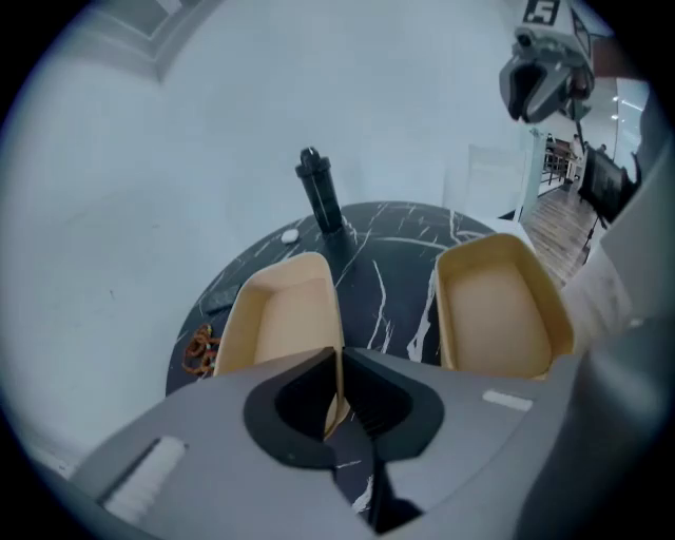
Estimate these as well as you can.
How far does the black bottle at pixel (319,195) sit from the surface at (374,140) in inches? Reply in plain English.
21.9 inches or so.
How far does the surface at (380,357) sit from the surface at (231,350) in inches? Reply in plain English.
Roughly 6.0 inches in a straight line.
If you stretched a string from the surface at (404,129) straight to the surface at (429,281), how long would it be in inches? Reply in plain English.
roughly 33.2 inches
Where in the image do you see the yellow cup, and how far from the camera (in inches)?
I don't see the yellow cup anywhere in the frame.
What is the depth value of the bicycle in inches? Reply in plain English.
No bicycle in view, so I can't say.
